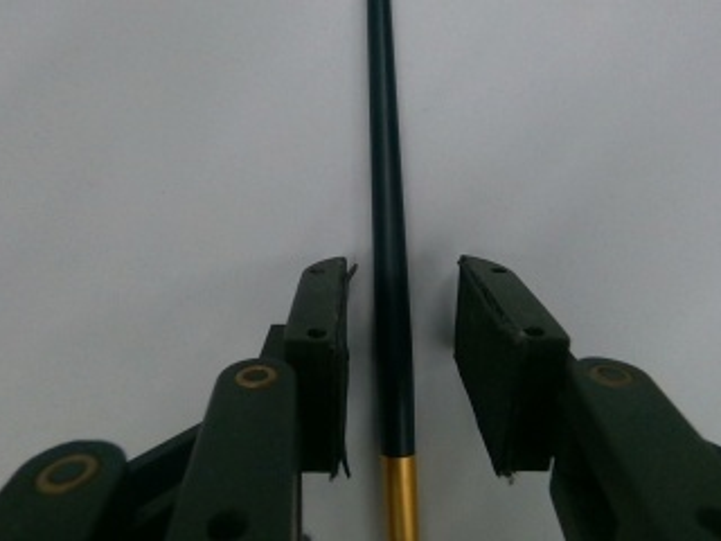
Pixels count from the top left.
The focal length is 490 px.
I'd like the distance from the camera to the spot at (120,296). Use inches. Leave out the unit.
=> 4.3
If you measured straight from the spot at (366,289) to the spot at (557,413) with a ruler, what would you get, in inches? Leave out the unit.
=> 2.1
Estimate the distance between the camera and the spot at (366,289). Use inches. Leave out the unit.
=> 4.4
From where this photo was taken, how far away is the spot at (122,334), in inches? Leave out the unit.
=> 4.3
